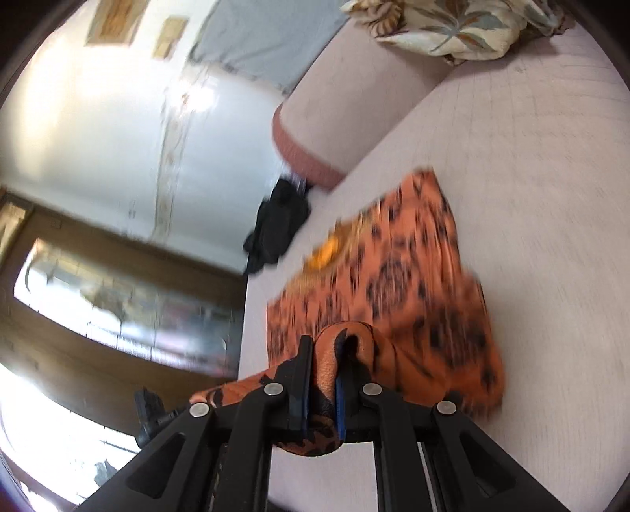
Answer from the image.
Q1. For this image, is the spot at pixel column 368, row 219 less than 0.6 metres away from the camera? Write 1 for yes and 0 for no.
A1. 1

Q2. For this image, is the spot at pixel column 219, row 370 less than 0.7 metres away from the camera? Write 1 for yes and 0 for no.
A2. 0

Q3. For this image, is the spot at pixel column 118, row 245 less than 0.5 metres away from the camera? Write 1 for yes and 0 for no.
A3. 0

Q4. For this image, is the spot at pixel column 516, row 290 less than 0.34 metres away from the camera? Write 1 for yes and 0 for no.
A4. 1

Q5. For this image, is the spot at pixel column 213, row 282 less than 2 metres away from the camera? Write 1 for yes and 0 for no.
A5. 1

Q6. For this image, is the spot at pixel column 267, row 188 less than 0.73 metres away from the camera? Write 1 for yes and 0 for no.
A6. 0

